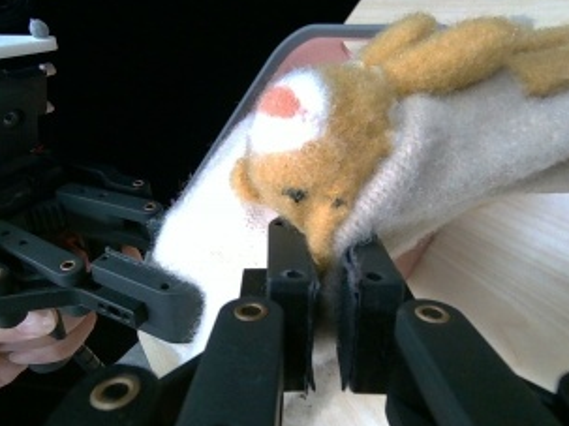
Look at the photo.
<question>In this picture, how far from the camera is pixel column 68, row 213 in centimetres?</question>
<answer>18.4 centimetres</answer>
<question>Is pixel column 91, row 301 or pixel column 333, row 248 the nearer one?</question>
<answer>Pixel column 333, row 248</answer>
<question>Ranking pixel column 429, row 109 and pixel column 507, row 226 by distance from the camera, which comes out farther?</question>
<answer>Pixel column 507, row 226</answer>
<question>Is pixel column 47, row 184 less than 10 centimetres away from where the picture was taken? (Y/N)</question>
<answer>N</answer>
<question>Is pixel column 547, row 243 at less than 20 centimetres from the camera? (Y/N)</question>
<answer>N</answer>
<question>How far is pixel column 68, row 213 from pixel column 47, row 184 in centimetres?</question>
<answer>1.5 centimetres</answer>
